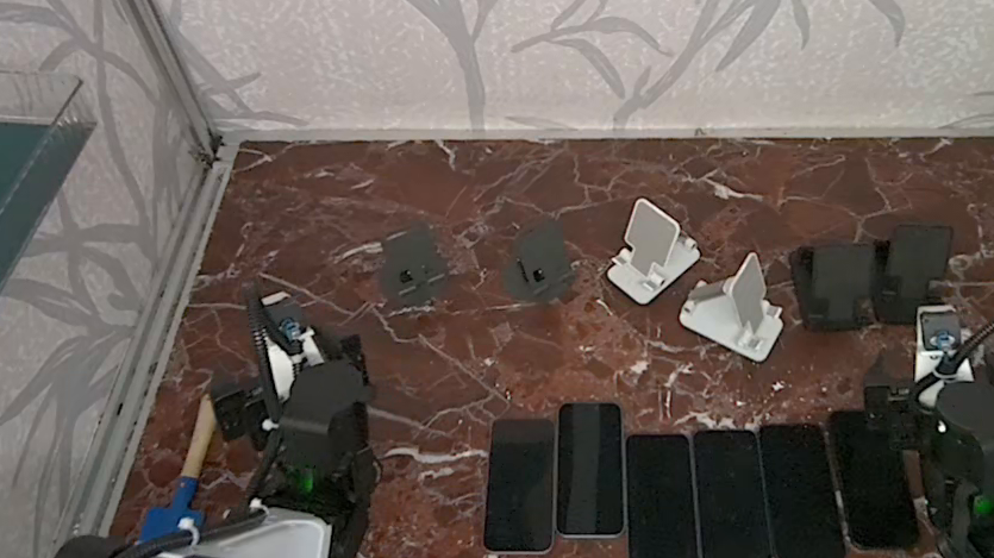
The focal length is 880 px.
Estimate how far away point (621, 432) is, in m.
0.949
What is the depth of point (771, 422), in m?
0.972
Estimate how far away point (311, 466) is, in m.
0.695
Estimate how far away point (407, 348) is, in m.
1.034
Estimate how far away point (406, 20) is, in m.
1.142
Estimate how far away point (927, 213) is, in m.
1.181
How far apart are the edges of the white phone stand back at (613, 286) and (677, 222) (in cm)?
12.6
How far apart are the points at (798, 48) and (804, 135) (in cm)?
14.8
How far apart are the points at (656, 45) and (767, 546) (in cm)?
64.1
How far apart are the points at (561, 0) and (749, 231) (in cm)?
38.7
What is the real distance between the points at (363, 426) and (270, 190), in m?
0.576
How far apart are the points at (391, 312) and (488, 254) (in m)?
0.142
